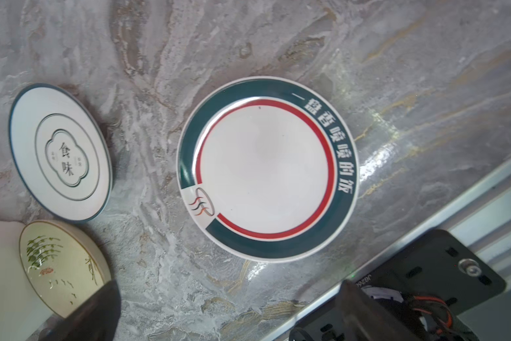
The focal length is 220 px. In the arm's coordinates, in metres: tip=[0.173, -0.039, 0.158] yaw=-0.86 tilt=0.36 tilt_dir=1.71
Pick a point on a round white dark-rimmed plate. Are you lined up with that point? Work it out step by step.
Round white dark-rimmed plate: pixel (268, 164)
Where the gripper would land: (268, 177)
Error right in the image ~ -0.001 m
Error up in the image ~ 0.014 m
Image right, in the arm's axes = (cos(yaw), sin(yaw)) = (cos(-0.86), sin(-0.86)) = (0.652, -0.758)
Image up, in the arm's axes = (-sin(yaw), cos(yaw)) = (0.758, 0.652)
Move = error right * image right + error up * image up = -0.001 * (0.652, -0.758) + 0.014 * (0.758, 0.652) = (0.010, 0.010) m
Goal = tip + move = (0.173, -0.039) + (0.010, 0.010) = (0.183, -0.029) m
Distance to move = sqrt(0.010**2 + 0.010**2) = 0.014 m
Lined up (within 0.02 m)? 0.014 < 0.02, so yes
